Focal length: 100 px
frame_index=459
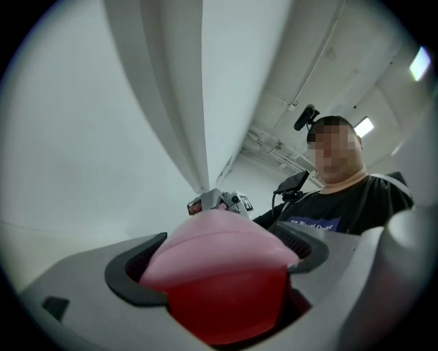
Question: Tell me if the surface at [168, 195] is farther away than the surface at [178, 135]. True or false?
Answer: True.

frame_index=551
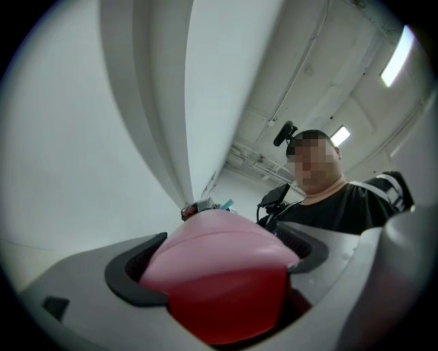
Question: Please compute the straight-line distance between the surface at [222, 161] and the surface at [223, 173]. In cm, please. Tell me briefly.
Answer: Just about 81.4 centimeters.

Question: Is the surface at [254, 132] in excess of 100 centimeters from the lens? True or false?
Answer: True.

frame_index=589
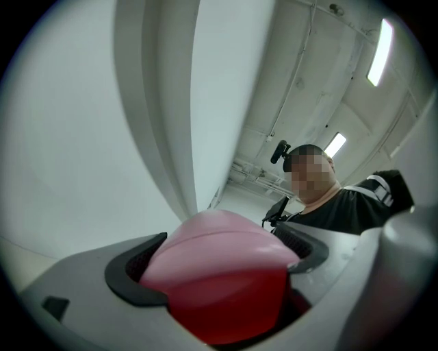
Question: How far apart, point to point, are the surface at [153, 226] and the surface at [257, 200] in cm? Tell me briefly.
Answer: I'd say 259.2 centimeters.

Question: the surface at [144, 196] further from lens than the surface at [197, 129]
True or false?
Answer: True.

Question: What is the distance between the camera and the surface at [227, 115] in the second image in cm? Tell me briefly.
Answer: Estimated at 77.6 centimeters.

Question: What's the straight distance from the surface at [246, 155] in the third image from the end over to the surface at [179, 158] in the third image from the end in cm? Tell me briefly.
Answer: I'd say 231.2 centimeters.

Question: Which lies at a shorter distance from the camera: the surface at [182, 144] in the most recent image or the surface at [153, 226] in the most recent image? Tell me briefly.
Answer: The surface at [182, 144] in the most recent image, it seems.

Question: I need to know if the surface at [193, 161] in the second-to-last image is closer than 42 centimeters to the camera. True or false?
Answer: False.

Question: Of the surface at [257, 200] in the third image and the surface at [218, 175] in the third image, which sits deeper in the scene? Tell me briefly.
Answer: My answer is the surface at [257, 200] in the third image.

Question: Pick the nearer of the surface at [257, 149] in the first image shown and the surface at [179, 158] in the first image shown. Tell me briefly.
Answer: That would be the surface at [179, 158] in the first image shown.

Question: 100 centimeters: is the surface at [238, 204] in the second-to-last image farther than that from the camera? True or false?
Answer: True.

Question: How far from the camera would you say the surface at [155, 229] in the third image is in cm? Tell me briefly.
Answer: Close to 65.3 centimeters.

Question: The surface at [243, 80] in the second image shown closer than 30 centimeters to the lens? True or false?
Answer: False.

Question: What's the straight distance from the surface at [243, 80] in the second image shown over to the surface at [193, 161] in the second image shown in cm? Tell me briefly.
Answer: Roughly 75.9 centimeters.

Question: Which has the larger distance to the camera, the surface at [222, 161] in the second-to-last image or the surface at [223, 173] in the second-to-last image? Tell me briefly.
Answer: The surface at [223, 173] in the second-to-last image is deeper.

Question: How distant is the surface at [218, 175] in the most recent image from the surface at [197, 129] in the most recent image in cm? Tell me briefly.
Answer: 89.9 centimeters or so.

